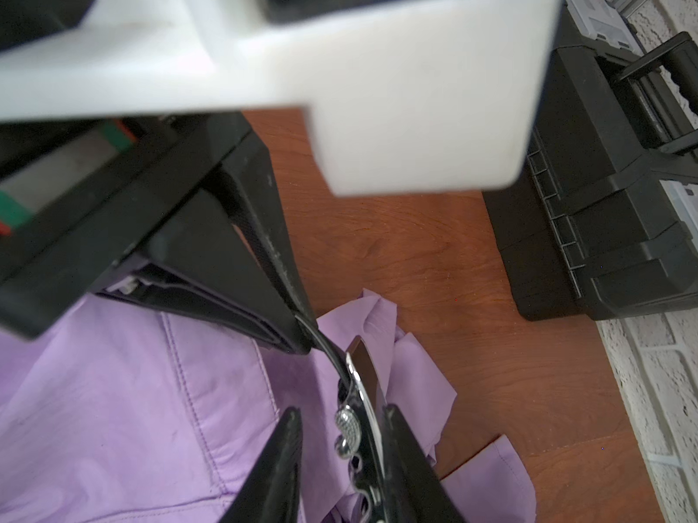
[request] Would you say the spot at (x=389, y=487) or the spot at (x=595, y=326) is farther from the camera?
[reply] the spot at (x=595, y=326)
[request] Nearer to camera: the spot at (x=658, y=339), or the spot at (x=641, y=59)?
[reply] the spot at (x=641, y=59)
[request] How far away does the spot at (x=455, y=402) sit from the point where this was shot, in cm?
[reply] 33.9 centimeters
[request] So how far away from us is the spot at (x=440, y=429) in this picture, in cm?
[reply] 31.5 centimeters
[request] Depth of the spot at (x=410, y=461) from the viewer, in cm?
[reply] 7.0 centimeters
